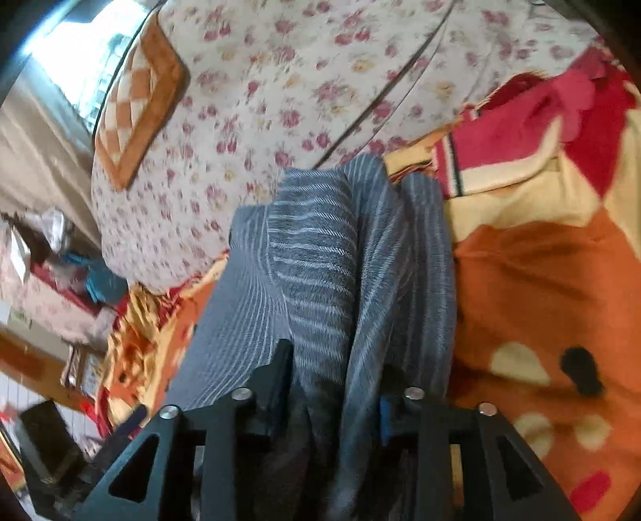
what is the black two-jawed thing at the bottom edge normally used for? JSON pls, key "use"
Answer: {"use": "grasping and holding objects"}
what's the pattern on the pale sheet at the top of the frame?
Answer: small pink and red flowers
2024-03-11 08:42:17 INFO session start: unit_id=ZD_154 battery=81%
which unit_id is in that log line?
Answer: ZD_154
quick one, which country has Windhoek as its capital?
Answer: Namibia
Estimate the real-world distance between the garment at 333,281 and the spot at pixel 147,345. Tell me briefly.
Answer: It comes to 736 mm.
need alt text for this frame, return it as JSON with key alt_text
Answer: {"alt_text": "A black two-jaw gripper at a striped blue-grey cloth on a bed with a floral sheet and a bright orange, red and yellow blanket"}
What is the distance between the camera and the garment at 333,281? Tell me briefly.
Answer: Roughly 105 mm from the viewpoint.
